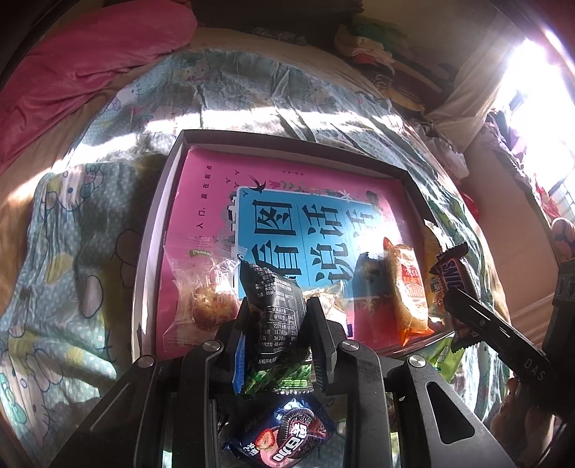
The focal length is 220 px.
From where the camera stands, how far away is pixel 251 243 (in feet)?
0.60

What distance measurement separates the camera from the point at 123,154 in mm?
185

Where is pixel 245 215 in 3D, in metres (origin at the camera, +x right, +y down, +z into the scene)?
(-0.033, -0.027, 0.195)

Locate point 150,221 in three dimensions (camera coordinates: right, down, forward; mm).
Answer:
(-95, -18, 137)

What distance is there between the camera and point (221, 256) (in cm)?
16.9

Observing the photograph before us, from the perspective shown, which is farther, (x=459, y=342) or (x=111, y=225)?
(x=111, y=225)

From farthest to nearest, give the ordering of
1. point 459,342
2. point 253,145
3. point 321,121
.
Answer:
point 321,121 > point 253,145 > point 459,342

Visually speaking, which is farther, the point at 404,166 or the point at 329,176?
the point at 404,166

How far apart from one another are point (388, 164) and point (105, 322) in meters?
0.34

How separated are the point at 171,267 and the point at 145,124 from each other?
0.21 m

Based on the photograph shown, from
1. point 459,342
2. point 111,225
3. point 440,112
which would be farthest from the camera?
point 440,112

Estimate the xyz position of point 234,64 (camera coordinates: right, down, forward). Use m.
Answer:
(-0.105, -0.397, 0.355)

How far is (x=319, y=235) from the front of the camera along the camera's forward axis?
8.01 inches

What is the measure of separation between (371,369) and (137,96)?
46.1 centimetres

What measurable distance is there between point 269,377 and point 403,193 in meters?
0.29

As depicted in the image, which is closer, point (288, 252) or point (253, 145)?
point (288, 252)

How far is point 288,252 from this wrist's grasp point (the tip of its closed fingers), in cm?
6.4

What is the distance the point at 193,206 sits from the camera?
18.2 cm

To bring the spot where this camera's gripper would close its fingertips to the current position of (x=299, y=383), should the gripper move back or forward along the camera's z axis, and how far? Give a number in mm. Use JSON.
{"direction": "back", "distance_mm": 27}

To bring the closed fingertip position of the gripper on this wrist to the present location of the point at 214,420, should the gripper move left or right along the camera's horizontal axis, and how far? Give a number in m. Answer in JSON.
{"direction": "left", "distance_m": 0.021}

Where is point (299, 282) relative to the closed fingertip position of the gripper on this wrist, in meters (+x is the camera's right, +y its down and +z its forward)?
(0.013, -0.006, 0.044)

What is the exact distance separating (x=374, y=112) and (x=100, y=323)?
2.153 feet

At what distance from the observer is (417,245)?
23.7cm

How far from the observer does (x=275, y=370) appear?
0.308ft

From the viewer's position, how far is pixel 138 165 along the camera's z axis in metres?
0.18

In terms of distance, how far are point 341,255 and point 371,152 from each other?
0.814 feet

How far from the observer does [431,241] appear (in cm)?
20.5
